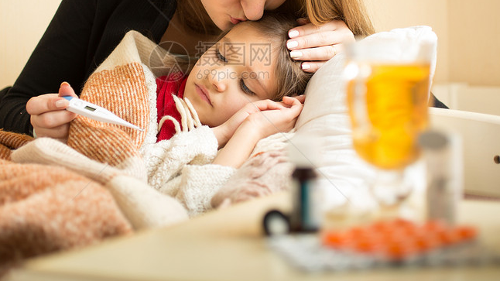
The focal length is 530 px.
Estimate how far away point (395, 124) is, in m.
0.425
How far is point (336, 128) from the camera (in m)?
0.809
